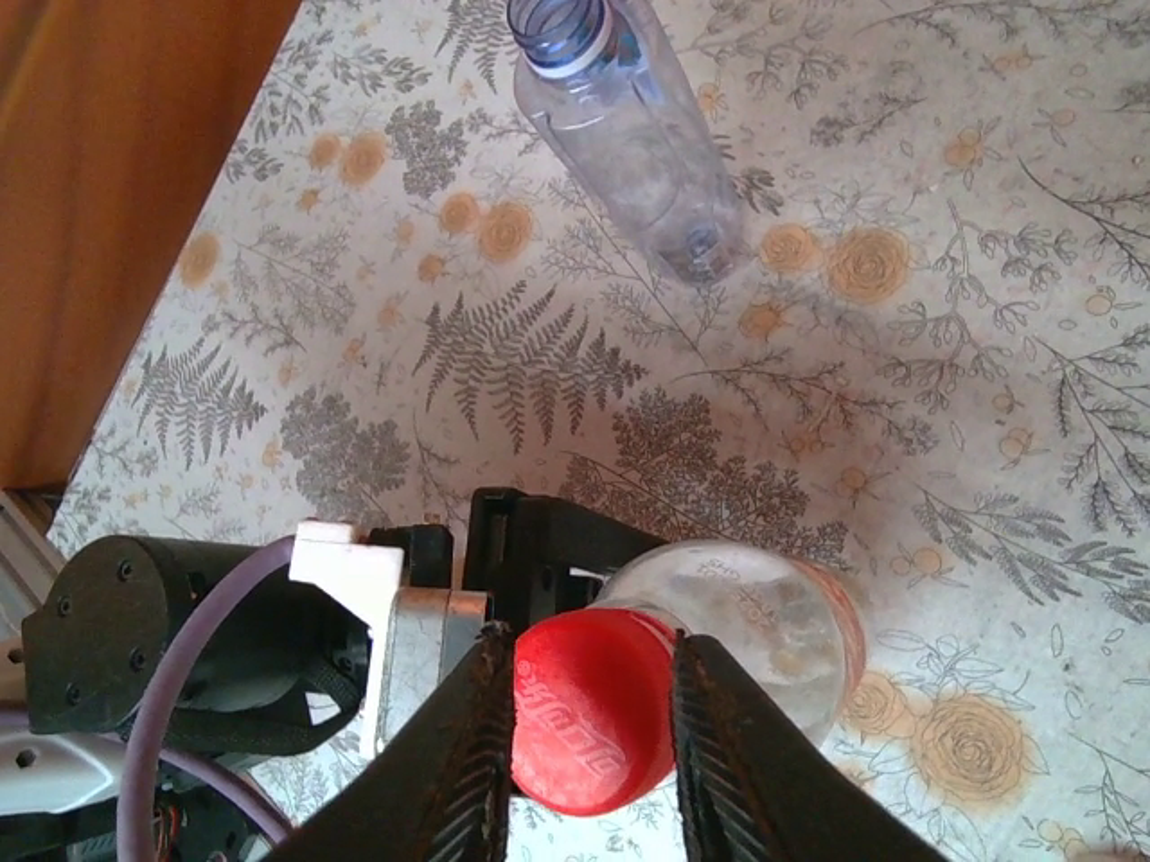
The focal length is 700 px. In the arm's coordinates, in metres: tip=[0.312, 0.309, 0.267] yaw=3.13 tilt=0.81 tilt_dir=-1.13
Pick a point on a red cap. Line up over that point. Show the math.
Red cap: at (593, 749)
Going straight down, the gripper lands at: (617, 666)
Error right in the picture: about -0.004 m
Error up in the picture: about -0.012 m
Picture right, in the arm's axes = (cos(yaw), sin(yaw)) = (cos(3.13), sin(3.13)) = (-1.000, 0.012)
Picture up, in the arm's axes = (-sin(yaw), cos(yaw)) = (-0.012, -1.000)
Move = error right * picture right + error up * picture up = -0.004 * (-1.000, 0.012) + (-0.012) * (-0.012, -1.000) = (0.004, 0.012) m
Target = tip + move = (0.312, 0.309) + (0.004, 0.012) = (0.316, 0.321) m
Distance to move = sqrt(0.004^2 + 0.012^2) = 0.013 m
Lined up already (within 0.02 m)? 0.013 < 0.02, so yes
